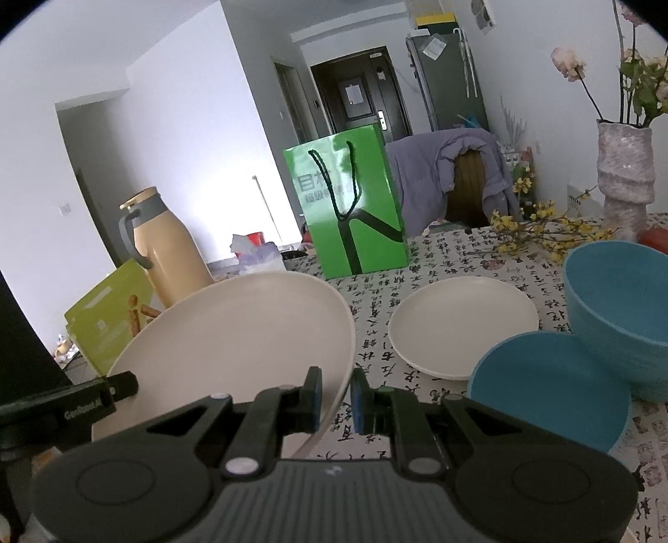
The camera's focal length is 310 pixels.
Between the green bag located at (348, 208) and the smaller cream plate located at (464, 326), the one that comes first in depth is the smaller cream plate.
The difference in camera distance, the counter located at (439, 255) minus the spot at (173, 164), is -2.209 m.
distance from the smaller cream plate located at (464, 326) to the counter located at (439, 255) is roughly 0.233 m
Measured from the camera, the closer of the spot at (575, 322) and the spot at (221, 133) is the spot at (575, 322).
